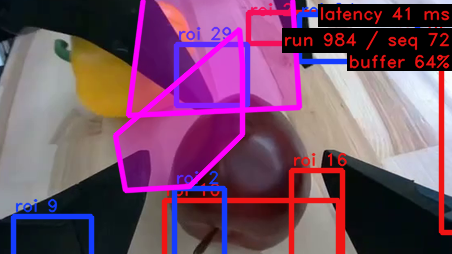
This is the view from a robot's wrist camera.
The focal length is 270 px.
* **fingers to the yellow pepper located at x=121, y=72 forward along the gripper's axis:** 55 mm
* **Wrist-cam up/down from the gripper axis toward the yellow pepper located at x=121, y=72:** up
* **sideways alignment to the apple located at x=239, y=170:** 2 mm to the left
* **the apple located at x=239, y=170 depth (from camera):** 100 mm
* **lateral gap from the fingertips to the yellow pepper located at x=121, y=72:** 65 mm to the left
